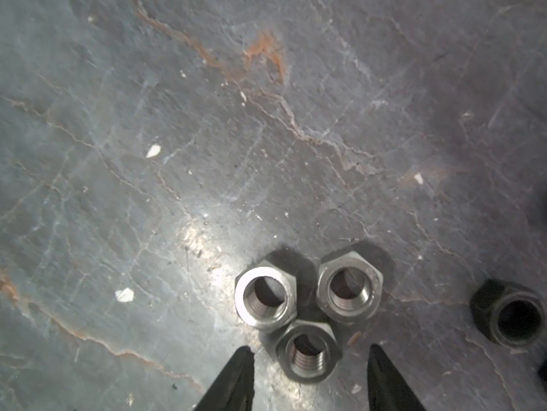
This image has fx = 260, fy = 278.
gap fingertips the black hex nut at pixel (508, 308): 8 centimeters
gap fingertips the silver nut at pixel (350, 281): 3 centimeters
